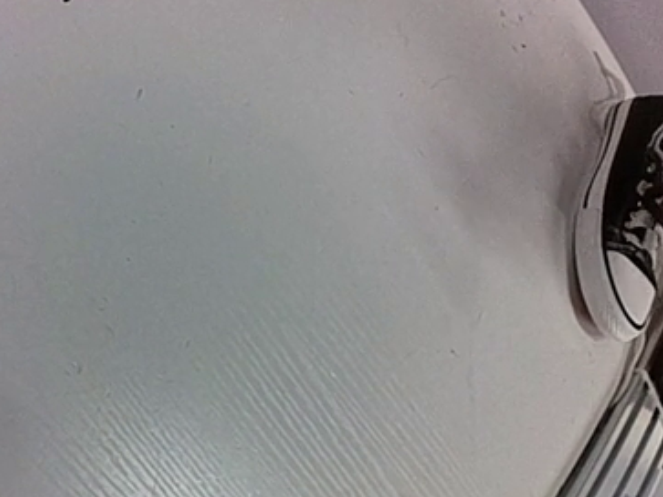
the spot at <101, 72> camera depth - 29.4 centimeters
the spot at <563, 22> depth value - 55.6 centimeters
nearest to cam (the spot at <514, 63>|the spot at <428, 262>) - the spot at <428, 262>
